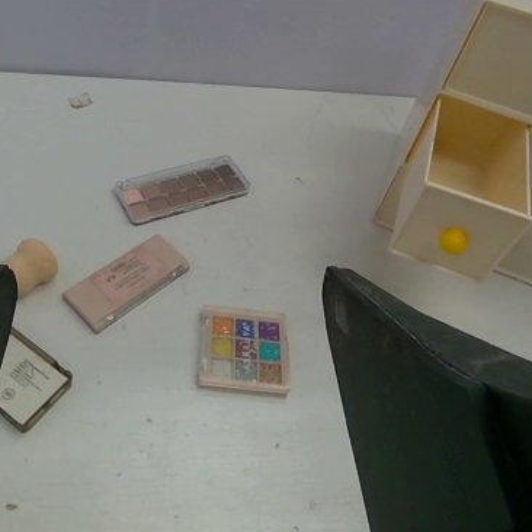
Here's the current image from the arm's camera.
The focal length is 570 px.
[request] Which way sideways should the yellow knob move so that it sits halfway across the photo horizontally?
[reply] left
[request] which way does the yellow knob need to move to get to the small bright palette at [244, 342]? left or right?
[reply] left
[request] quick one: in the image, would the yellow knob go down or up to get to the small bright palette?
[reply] down
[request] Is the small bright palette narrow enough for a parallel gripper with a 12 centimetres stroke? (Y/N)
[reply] Y
